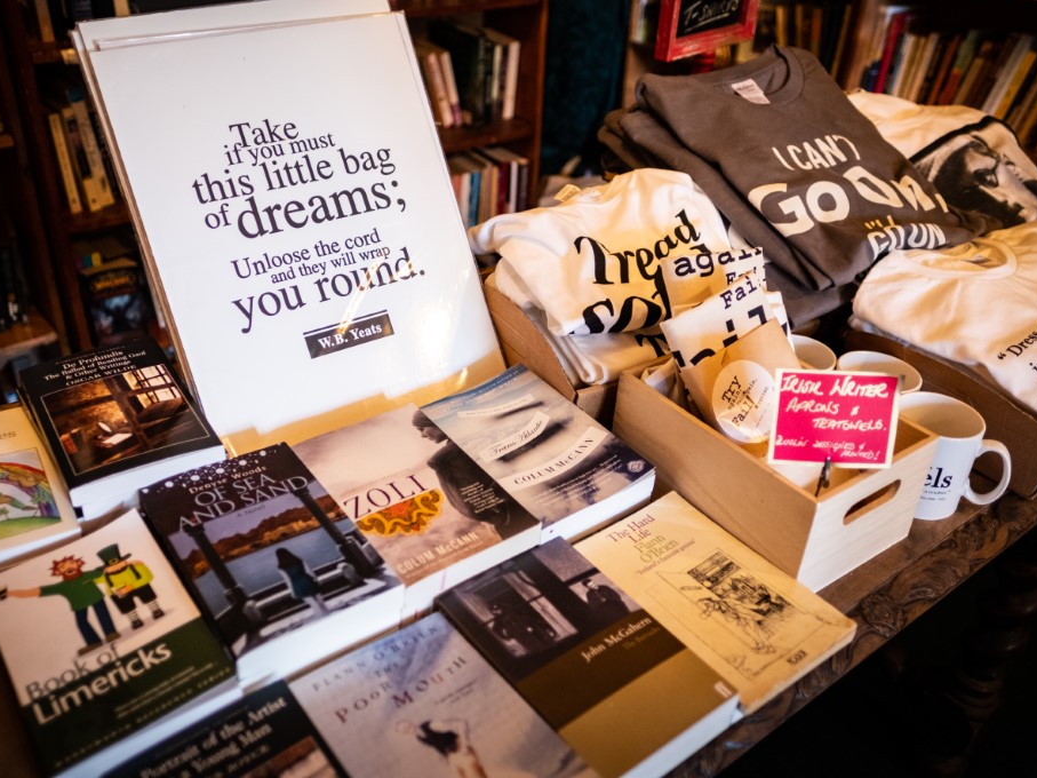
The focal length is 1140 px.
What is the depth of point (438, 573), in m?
0.79
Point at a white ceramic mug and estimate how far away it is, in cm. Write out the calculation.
Pixel: (952, 453)
Opposite edges: (936, 394), (970, 501)
Size in the image = sqrt((970 - 936)^2 + (501 - 394)^2) = 112 px
True size ≈ 9.2 cm
Distance = focal length * true size / size in the image = 1140 * 9.2 / 112 = 93.6 cm
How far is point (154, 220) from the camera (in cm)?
93.2
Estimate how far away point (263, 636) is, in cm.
73.1
